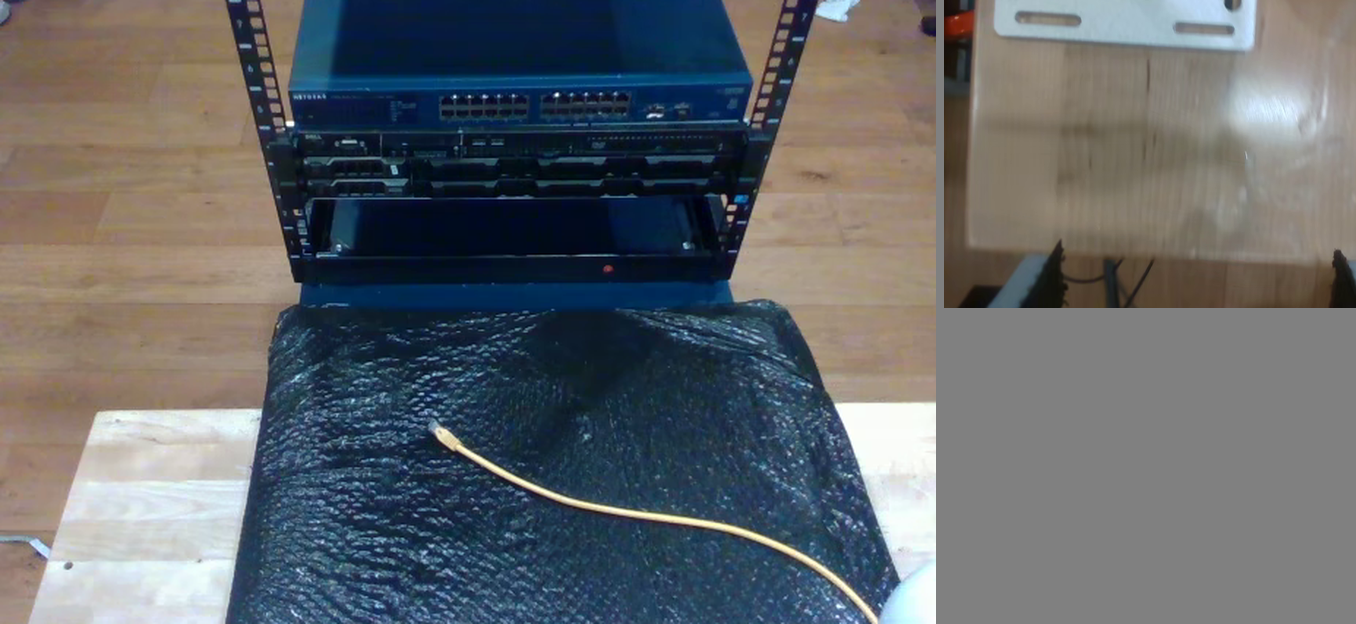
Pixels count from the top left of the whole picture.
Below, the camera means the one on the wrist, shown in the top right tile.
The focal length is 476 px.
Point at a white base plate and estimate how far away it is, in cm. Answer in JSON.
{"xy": [1125, 6], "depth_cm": 23.5}
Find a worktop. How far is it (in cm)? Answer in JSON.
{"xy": [1180, 156], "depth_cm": 24.8}
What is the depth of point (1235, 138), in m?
0.25
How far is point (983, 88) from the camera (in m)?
0.24
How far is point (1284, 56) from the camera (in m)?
0.25
